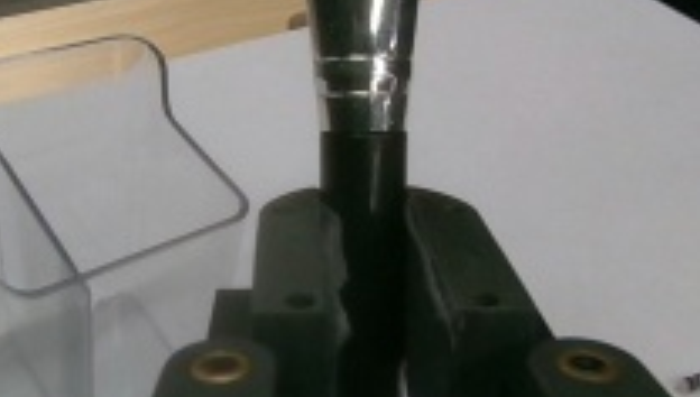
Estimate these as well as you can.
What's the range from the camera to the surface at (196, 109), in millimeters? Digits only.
337

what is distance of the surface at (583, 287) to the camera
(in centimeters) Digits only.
30.7

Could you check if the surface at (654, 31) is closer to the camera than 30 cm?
No

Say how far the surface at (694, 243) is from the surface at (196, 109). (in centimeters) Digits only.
23.8

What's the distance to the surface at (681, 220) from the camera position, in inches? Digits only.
14.1

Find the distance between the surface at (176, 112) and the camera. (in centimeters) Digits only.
33.2

